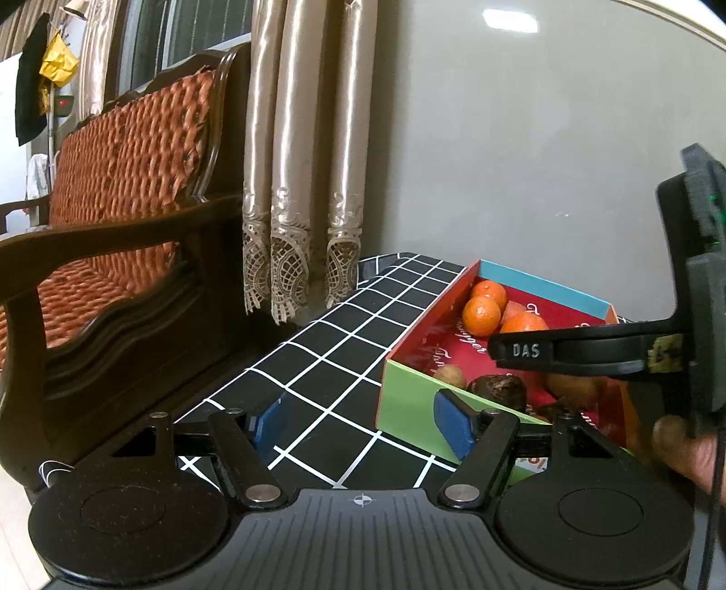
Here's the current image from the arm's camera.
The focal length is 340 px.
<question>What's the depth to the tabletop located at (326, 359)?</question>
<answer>28.0 cm.</answer>
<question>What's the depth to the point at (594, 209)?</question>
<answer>41.4 cm.</answer>
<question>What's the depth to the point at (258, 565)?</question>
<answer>4.1 cm.</answer>
